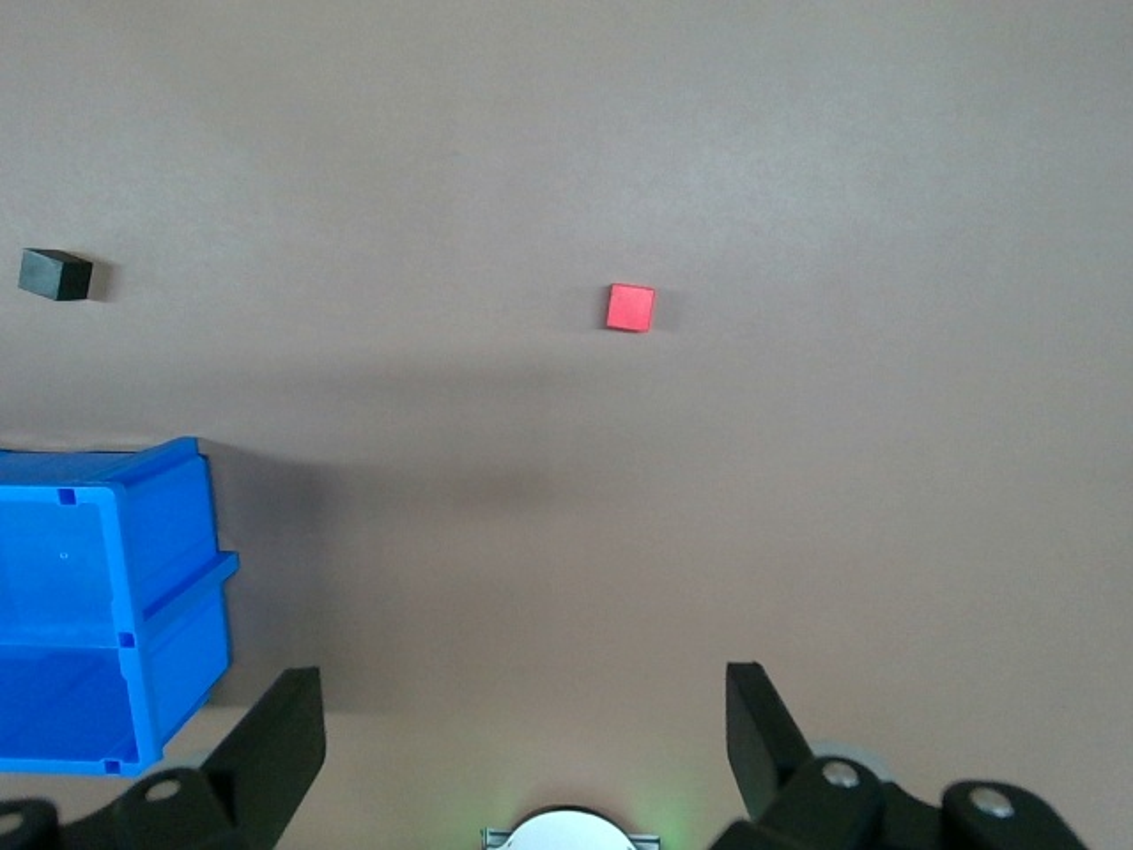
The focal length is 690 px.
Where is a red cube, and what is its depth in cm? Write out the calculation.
Pixel: (627, 307)
Opposite edges: (627, 332), (633, 283)
Size in the image = √((633 − 627)² + (332 − 283)²) = 49 px
Actual size ≈ 4.0 cm
Depth = focal length × actual size ÷ size in the image = 690 × 4.0 ÷ 49 = 56.3 cm
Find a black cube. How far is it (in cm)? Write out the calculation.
Pixel: (55, 273)
Opposite edges: (51, 300), (59, 251)
Size in the image = √((59 − 51)² + (300 − 251)²) = 50 px
Actual size ≈ 4.3 cm
Depth = focal length × actual size ÷ size in the image = 690 × 4.3 ÷ 50 = 59.3 cm
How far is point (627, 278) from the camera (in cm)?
58.4
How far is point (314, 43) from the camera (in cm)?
55.3
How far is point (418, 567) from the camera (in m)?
0.665
